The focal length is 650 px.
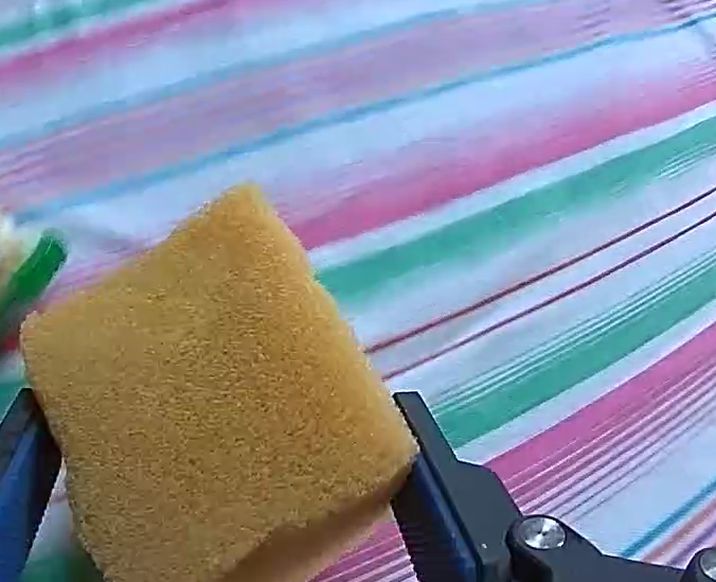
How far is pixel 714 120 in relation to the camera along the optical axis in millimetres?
224

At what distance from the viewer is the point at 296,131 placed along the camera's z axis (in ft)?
0.628

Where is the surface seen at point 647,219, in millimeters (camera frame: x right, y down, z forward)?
(94, -20, 195)

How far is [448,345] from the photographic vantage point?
0.167 metres

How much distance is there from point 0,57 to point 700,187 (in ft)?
0.819

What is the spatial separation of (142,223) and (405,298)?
7.4 centimetres

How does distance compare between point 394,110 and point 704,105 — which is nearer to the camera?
point 394,110

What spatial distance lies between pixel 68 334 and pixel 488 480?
73 mm

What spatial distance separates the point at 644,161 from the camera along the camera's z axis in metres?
0.207

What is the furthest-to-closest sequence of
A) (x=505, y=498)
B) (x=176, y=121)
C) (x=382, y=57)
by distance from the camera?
(x=382, y=57), (x=176, y=121), (x=505, y=498)

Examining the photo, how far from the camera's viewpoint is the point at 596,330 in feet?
0.572

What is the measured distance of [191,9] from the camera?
0.211 m

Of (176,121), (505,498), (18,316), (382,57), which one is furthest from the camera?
(382,57)

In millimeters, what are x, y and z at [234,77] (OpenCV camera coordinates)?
(-38, -68, 198)

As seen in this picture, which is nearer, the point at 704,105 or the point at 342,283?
the point at 342,283

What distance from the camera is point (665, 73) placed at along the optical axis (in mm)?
232

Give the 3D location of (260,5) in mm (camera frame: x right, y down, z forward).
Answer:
(-32, -102, 216)

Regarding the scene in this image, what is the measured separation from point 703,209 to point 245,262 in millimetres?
167

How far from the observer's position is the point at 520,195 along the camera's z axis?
0.192 m

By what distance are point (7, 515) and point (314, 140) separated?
140 millimetres

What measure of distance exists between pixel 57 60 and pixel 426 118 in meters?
0.124

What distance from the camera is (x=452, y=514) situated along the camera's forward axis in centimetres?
9.0

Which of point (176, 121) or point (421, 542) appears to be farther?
point (176, 121)
